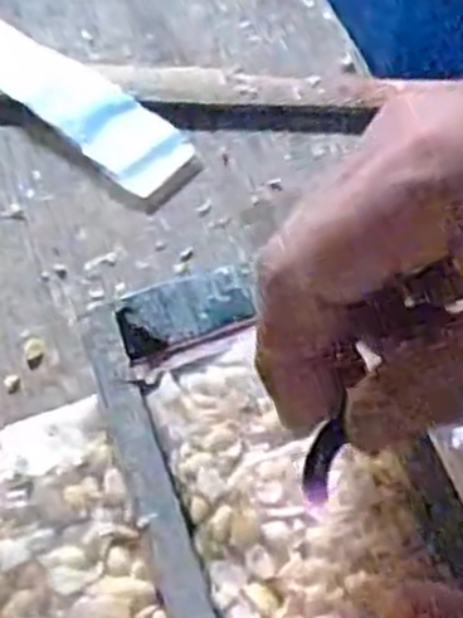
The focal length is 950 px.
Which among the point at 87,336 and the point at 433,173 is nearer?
the point at 433,173

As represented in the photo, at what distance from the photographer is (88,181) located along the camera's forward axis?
377 millimetres

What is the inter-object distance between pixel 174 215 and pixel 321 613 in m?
0.17

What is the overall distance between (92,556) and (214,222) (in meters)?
0.14

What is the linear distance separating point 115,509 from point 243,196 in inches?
5.67

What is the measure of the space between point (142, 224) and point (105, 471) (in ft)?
0.38

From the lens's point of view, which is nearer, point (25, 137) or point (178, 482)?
point (178, 482)

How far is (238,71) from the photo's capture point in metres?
0.40

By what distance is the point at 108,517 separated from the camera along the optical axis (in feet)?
0.89

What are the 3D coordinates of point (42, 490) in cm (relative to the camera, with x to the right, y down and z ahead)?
(-5.3, 5.1, 27.2)

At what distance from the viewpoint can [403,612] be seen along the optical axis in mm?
241

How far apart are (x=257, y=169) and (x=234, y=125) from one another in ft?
0.08

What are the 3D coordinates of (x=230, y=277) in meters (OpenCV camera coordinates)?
(0.000, -0.010, 0.307)

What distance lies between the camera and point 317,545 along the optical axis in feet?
0.85

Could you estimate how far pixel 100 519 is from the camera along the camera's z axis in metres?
0.27

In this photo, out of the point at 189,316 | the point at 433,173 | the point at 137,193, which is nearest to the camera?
the point at 433,173

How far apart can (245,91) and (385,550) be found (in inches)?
8.14

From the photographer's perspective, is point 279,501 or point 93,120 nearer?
point 279,501

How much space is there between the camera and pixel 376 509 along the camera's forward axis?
10.25 inches

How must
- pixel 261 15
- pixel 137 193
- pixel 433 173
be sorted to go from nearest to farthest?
pixel 433 173 → pixel 137 193 → pixel 261 15

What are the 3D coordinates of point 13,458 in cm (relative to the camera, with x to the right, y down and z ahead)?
(-6.3, 4.3, 28.0)

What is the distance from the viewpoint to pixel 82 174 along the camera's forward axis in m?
0.38

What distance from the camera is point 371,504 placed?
265 millimetres
